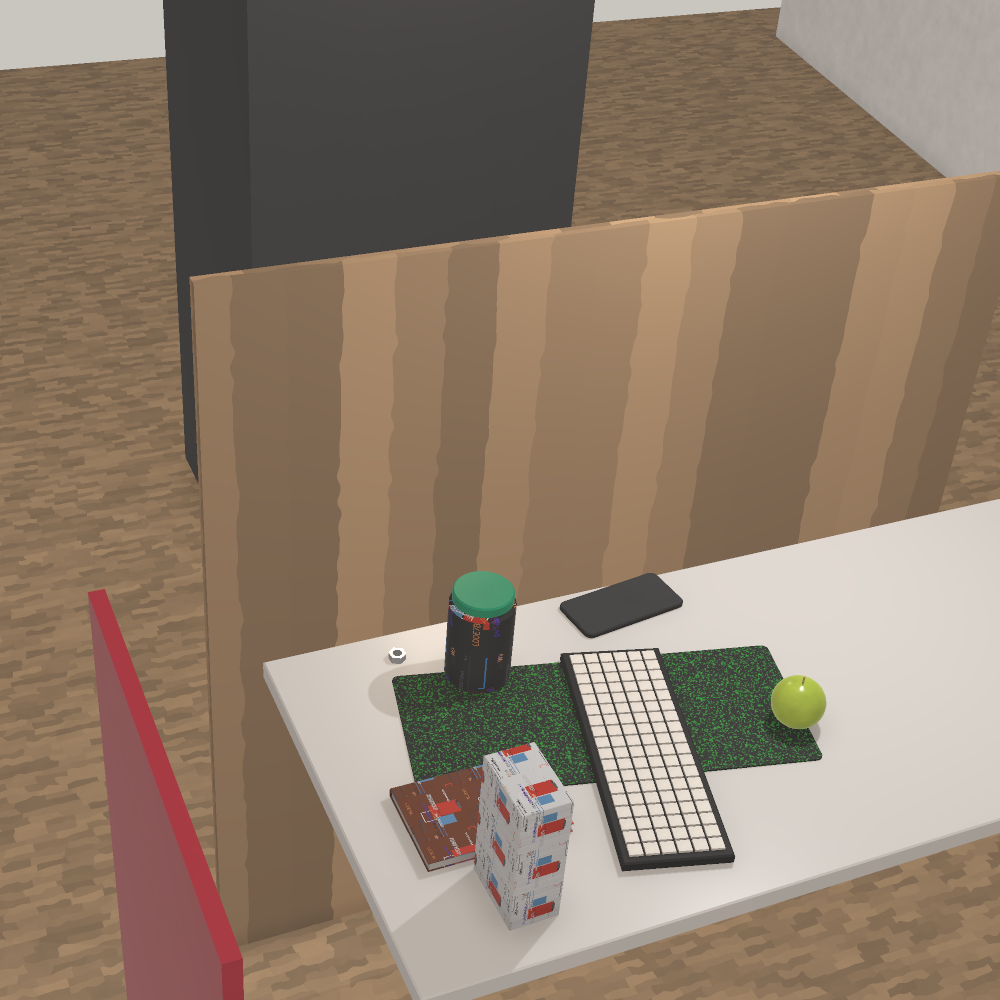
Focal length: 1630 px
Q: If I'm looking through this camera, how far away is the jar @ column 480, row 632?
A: 1.96m
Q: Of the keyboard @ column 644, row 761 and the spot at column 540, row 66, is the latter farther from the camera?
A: yes
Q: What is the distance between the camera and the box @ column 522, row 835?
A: 1.65m
